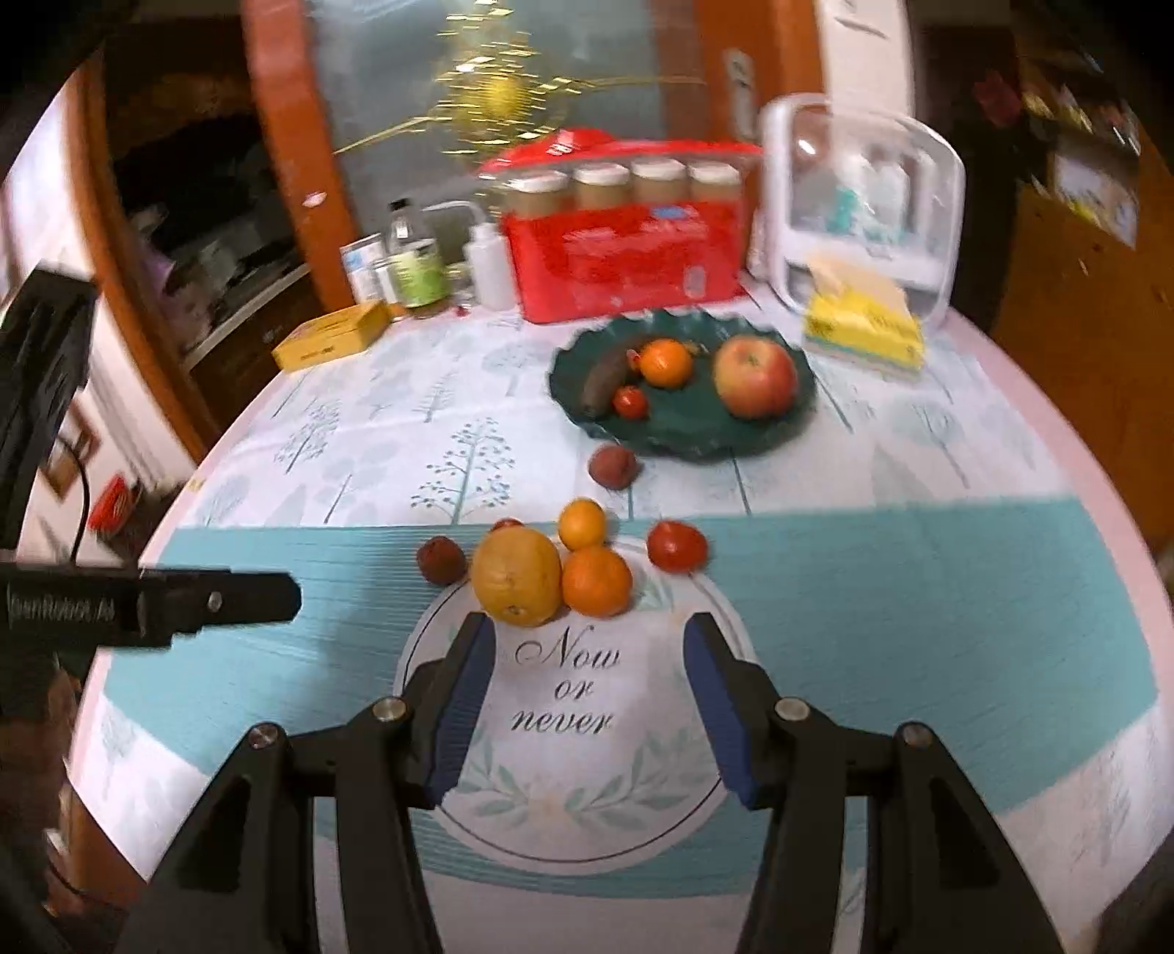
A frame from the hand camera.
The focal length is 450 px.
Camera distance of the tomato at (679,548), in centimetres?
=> 25.3 centimetres
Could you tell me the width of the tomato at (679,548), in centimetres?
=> 3.6 centimetres
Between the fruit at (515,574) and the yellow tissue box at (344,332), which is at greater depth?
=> the yellow tissue box
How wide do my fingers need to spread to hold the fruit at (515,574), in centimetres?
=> 4.9 centimetres
